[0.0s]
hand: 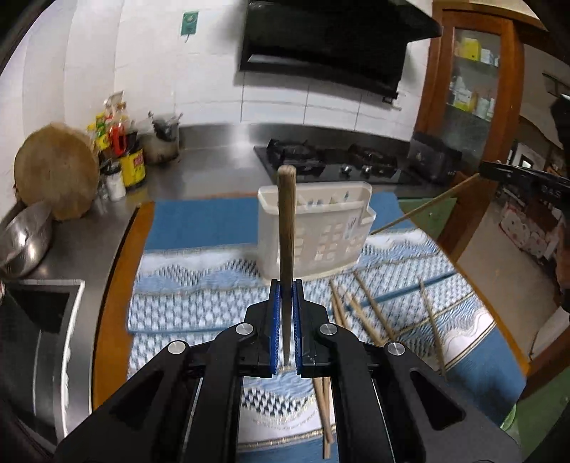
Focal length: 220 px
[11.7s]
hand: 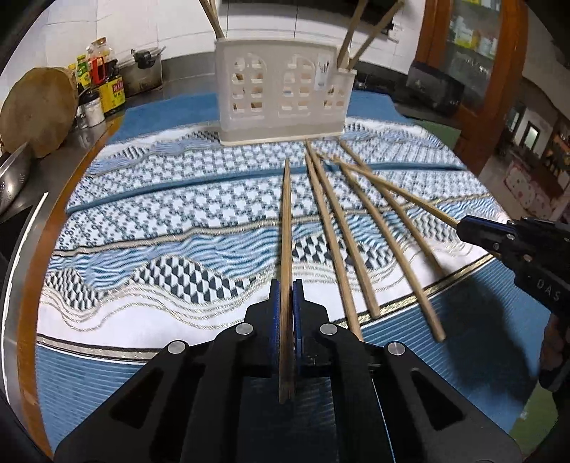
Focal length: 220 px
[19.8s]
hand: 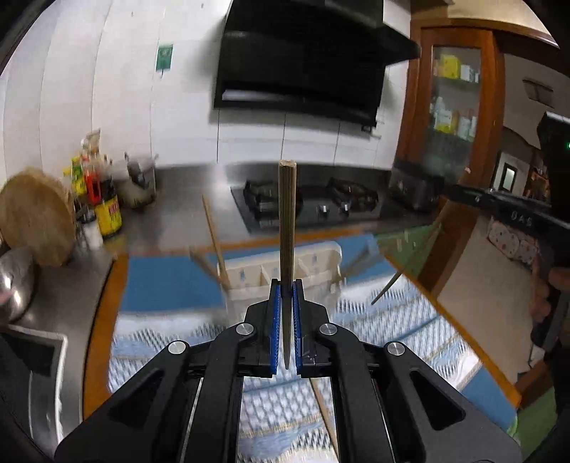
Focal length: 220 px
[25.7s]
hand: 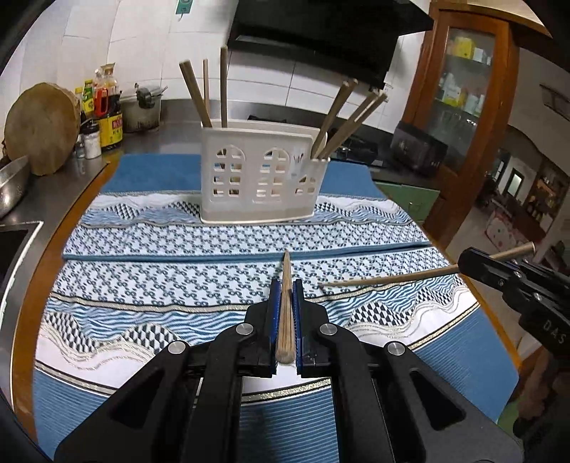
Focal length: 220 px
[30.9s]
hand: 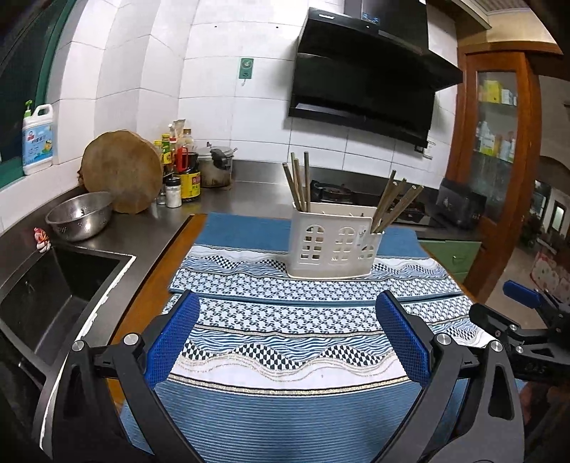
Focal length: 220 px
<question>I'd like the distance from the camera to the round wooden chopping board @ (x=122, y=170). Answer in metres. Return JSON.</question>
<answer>{"estimate_m": 0.582}</answer>
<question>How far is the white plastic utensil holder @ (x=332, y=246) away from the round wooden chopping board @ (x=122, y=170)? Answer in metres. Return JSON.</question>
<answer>{"estimate_m": 0.718}</answer>
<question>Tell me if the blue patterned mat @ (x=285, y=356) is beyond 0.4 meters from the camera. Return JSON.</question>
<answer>{"estimate": false}</answer>
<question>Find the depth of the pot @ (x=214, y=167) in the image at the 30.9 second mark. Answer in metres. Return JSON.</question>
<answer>{"estimate_m": 0.940}</answer>
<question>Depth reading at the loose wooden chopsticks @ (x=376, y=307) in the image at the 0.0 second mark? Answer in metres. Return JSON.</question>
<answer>{"estimate_m": 0.326}</answer>
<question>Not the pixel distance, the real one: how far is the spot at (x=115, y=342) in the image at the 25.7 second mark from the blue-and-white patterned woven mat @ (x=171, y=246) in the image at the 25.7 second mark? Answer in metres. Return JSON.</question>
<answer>{"estimate_m": 0.147}</answer>
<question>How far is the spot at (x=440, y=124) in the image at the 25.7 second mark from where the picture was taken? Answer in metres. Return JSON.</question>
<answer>{"estimate_m": 1.042}</answer>
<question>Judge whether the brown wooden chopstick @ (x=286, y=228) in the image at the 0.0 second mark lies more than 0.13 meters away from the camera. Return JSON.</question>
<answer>{"estimate": false}</answer>
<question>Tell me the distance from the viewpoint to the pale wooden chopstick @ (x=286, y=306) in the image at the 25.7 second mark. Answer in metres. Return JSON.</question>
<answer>{"estimate_m": 0.122}</answer>
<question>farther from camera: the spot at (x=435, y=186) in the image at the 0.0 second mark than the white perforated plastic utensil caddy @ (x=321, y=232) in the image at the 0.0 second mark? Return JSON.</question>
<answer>{"estimate": true}</answer>
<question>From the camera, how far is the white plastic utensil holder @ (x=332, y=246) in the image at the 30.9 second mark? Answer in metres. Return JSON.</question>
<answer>{"estimate_m": 0.413}</answer>
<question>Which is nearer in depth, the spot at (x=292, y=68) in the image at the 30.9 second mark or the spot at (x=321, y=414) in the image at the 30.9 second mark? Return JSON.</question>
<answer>{"estimate": "spot at (x=321, y=414) in the image at the 30.9 second mark"}</answer>
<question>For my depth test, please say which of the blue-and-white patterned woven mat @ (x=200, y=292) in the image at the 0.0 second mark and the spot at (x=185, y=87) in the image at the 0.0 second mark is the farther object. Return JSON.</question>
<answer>{"estimate": "spot at (x=185, y=87) in the image at the 0.0 second mark"}</answer>
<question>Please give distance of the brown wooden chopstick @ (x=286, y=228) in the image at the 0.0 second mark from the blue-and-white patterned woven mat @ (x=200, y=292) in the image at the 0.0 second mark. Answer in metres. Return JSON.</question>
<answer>{"estimate_m": 0.282}</answer>
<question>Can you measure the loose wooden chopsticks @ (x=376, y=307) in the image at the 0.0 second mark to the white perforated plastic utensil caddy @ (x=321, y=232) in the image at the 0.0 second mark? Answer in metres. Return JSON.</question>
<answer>{"estimate_m": 0.161}</answer>
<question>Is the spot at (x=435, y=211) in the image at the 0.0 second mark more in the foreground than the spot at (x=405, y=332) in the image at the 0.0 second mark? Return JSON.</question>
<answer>{"estimate": false}</answer>
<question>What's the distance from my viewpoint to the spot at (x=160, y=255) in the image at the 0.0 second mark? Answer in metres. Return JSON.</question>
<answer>{"estimate_m": 0.364}</answer>
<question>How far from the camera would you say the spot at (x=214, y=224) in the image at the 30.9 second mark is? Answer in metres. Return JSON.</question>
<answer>{"estimate_m": 0.601}</answer>
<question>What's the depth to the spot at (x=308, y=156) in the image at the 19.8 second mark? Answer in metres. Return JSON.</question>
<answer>{"estimate_m": 1.153}</answer>
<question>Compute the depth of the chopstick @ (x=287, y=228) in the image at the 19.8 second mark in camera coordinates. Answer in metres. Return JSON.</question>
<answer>{"estimate_m": 0.093}</answer>
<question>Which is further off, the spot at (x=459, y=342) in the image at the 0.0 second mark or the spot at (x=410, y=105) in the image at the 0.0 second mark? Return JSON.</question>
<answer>{"estimate": "spot at (x=410, y=105) in the image at the 0.0 second mark"}</answer>
